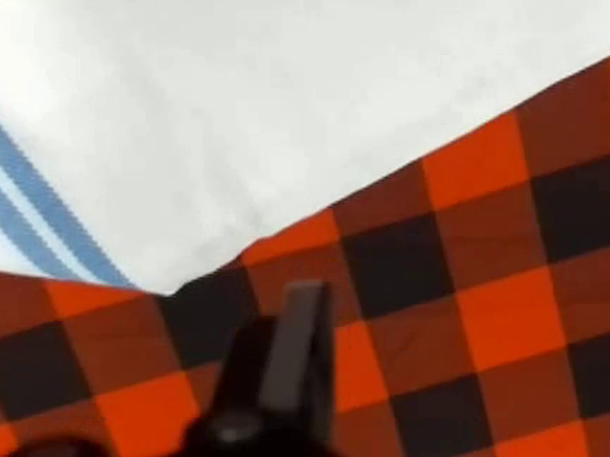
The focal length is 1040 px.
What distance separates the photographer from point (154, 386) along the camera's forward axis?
46.0 centimetres

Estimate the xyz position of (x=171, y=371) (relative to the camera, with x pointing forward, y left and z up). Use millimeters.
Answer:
(456, 56, -61)

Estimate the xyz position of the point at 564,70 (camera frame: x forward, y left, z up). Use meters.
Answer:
(0.386, -0.099, 0.061)

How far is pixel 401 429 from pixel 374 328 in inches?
2.09

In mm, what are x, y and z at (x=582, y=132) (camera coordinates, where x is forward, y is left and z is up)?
(400, -109, 38)

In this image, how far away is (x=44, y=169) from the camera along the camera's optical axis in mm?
413

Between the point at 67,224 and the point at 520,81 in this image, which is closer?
the point at 520,81

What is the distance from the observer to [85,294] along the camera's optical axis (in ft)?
1.45

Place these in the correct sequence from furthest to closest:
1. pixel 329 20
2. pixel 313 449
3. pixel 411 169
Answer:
1. pixel 411 169
2. pixel 329 20
3. pixel 313 449

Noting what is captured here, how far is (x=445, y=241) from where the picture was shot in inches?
16.66

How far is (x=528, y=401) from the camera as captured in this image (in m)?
0.45

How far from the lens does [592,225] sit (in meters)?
0.42

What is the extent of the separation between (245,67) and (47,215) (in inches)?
3.97

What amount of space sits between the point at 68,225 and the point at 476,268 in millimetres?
165

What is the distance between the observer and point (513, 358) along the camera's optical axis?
0.45 m

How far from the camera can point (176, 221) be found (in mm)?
421

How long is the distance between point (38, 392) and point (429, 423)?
17.0 centimetres

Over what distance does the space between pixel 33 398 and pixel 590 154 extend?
259 millimetres

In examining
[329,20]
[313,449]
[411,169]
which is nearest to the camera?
[313,449]

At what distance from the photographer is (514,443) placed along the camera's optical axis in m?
0.46

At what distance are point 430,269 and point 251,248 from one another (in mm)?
74

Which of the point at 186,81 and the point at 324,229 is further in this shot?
the point at 324,229

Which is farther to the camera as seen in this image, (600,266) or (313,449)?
(600,266)
